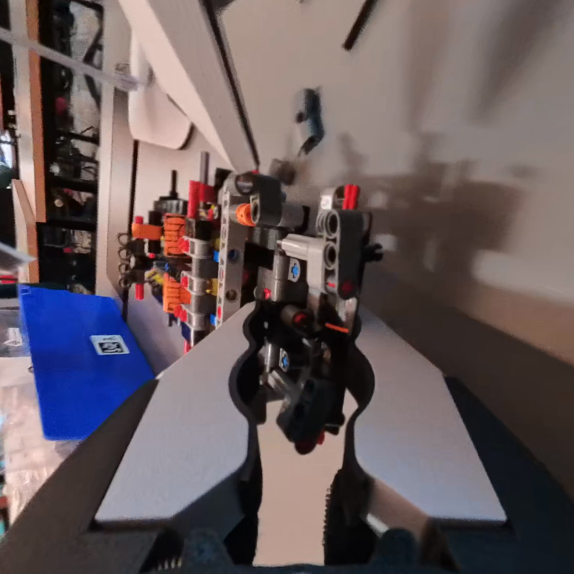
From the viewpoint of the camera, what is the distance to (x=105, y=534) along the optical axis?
0.056 metres

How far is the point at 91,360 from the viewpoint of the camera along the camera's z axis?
367 mm

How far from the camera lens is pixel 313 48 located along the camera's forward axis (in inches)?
7.52

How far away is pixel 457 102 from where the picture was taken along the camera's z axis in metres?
0.129

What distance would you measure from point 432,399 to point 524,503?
0.091 ft

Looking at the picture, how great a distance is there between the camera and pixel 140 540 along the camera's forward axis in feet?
0.179

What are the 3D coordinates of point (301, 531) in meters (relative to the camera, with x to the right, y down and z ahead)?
(0.008, 0.138, 0.185)

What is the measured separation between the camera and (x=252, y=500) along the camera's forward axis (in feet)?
0.237

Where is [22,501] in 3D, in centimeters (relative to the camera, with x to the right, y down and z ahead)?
(-26.5, 22.0, 35.2)

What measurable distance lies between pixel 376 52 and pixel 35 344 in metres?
0.372

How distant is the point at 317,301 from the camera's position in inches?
4.67

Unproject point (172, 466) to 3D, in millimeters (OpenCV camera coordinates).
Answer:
(-22, 36, 67)

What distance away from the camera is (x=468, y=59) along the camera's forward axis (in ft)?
0.418

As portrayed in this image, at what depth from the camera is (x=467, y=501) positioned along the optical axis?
0.190 feet
